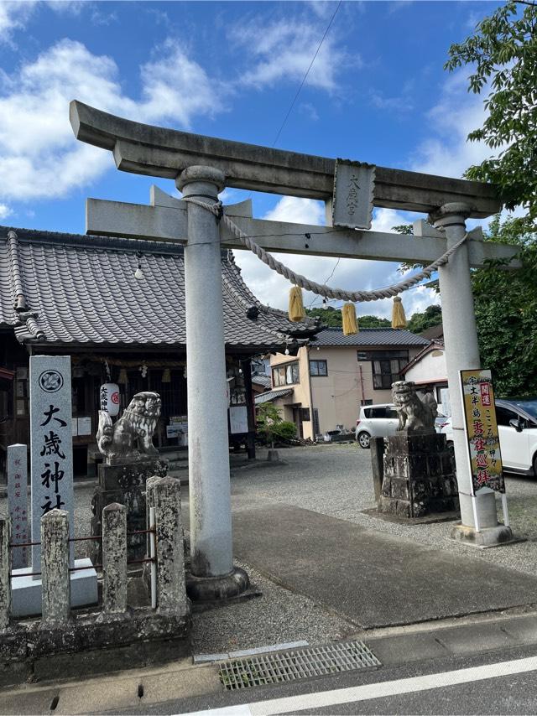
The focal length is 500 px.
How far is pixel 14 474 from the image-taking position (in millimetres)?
5422

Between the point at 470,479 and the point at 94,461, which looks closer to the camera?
the point at 470,479

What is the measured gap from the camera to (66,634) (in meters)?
3.43

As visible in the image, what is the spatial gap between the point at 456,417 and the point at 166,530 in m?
4.29

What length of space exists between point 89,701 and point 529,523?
6411 mm

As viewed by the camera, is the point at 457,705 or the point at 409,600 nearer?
the point at 457,705

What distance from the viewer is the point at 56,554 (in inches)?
137

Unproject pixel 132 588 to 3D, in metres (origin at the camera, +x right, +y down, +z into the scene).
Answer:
(-1.28, 2.16, 4.69)

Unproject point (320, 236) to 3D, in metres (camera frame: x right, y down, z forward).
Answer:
(0.62, -1.47, 6.04)

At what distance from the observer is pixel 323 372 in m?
30.8

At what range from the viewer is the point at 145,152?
202 inches

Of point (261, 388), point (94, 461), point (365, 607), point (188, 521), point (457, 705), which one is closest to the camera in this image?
point (457, 705)

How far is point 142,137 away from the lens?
16.6 feet

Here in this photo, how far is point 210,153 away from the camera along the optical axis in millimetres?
5375

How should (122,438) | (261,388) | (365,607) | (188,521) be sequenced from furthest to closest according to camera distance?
(261,388) > (188,521) > (122,438) > (365,607)

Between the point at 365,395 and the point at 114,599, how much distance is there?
2859 centimetres

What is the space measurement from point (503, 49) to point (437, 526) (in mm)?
6490

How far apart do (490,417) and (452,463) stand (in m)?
2.14

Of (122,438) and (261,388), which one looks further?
(261,388)

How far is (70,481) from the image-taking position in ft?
15.4

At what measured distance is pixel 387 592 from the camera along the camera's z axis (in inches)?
188

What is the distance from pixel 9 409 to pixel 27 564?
829cm

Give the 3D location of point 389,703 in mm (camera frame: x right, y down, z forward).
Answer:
(728, 2079, 3000)
